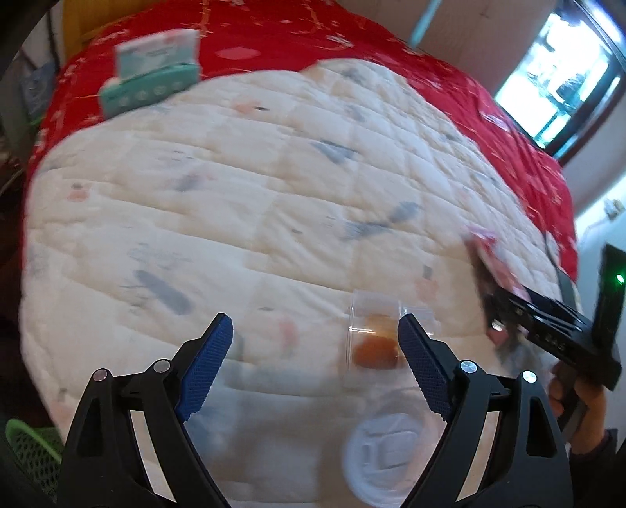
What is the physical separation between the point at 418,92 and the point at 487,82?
1.204 meters

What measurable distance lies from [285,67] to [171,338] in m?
0.456

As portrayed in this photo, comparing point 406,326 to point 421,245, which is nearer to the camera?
point 406,326

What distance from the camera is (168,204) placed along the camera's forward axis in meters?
0.164

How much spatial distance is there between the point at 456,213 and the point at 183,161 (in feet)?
0.988

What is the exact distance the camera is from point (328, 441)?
4.64 inches

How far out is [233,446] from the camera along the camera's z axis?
0.321 ft

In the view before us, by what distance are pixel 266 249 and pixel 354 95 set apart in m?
0.323

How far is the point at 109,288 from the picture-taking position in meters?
0.115

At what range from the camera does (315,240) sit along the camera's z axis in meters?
0.188

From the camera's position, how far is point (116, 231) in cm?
13.6

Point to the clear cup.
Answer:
(374, 340)

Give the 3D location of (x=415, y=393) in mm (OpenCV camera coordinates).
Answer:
(76, 106, 148)

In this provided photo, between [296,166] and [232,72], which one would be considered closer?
[296,166]

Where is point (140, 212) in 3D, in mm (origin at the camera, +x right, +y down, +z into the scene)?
(-136, -31, 151)

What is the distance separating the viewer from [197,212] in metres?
0.169

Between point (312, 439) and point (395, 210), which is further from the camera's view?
point (395, 210)

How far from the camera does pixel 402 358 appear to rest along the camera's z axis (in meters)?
0.157
